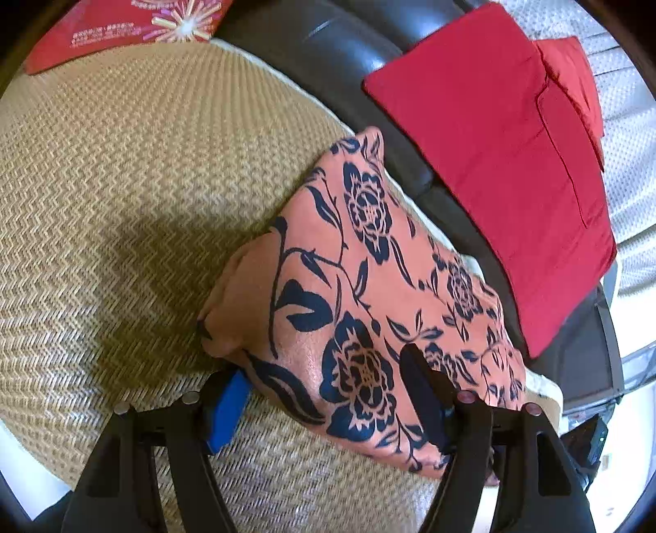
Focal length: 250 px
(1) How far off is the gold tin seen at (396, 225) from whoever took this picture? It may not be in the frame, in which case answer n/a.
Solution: n/a
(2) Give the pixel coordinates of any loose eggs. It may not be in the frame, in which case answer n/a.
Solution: n/a
(3) Find a woven straw mat and give the pixel. It may not be in the frame, in which case answer n/a.
Solution: (123, 205)
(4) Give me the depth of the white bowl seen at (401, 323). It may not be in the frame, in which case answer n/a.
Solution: n/a
